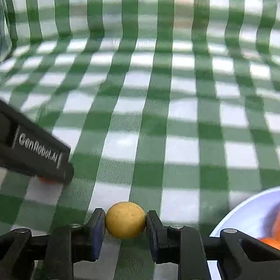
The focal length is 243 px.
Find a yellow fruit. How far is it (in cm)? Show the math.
Pixel: (125, 220)
Opposite edges: (125, 201), (125, 238)
Span in pixels = 238 - 201 = 37 px
Physical span ~ 2.2 cm
Distance from the camera = focal length * physical span / span in pixels = 243 * 2.2 / 37 = 14.4 cm
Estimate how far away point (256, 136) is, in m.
0.242
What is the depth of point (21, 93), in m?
0.308
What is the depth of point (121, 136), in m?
0.253
